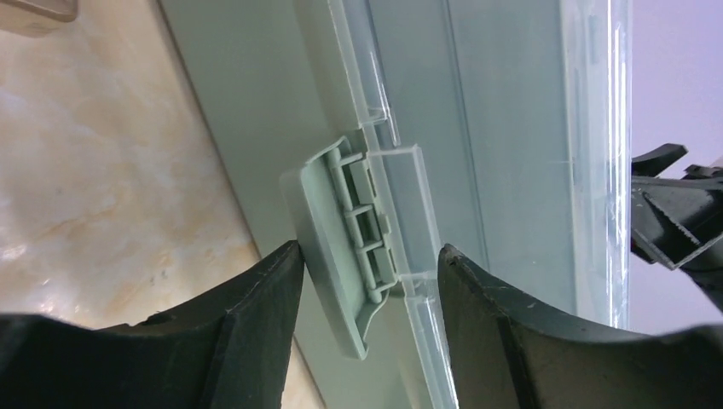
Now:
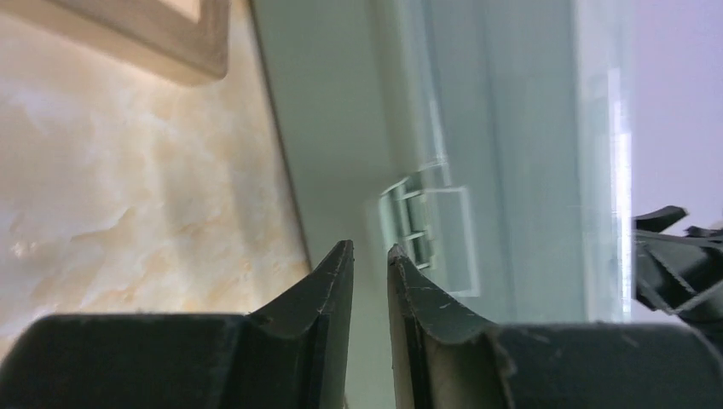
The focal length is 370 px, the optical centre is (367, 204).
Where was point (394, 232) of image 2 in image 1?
[333, 206]
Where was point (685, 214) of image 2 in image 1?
[685, 152]
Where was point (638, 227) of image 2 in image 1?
[633, 172]
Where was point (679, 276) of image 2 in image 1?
[682, 225]
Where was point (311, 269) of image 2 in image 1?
[257, 254]
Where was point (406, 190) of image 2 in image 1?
[342, 154]
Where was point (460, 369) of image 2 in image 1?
on the gripper
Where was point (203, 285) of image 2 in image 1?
[97, 295]
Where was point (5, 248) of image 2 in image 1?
out of view
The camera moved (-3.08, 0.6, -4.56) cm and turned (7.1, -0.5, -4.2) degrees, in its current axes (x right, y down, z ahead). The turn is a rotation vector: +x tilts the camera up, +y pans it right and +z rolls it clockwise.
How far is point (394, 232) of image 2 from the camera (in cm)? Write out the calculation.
Match in image 1: (333, 206)
Lens distortion: small
Corrected for the turn = (333, 206) rotated by (-7.1, 0.5, 4.2) degrees = (334, 250)
Disparity in x = 334 - 394 = -60 px
Pixels from centre = 334 - 367 = -33 px
Depth = (focal length * move right - pixels from centre * move ahead) / disparity = (370 * (-3.08) - (-33) * (-4.56)) / (-60) = (-1139.6 - 150.48) / (-60) = -1290.08 / (-60) = 21.5 cm
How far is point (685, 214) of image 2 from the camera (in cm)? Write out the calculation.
Match in image 1: (685, 152)
Lens distortion: small
Corrected for the turn = (685, 152) rotated by (-7.1, 0.5, 4.2) degrees = (690, 221)
Disparity in y = 221 - 214 = 7 px, too small to triangulate
Depth by eye ≈ 37.6 cm
